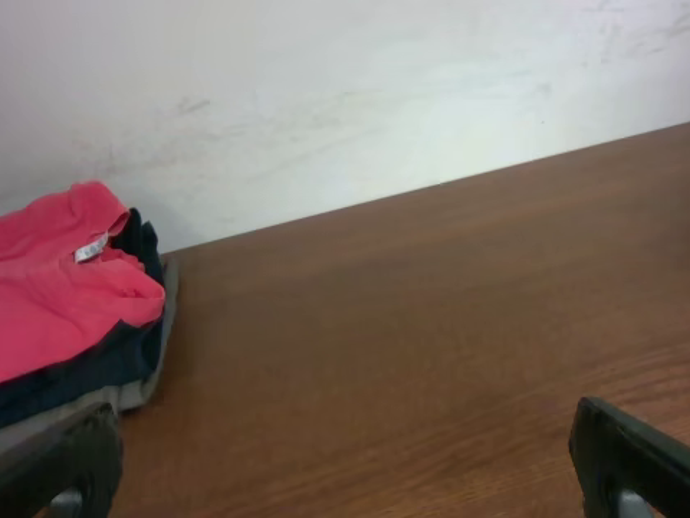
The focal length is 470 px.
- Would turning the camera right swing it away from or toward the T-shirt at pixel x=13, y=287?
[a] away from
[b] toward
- [a] away from
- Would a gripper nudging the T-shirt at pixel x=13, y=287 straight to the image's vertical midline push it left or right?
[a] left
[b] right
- [b] right
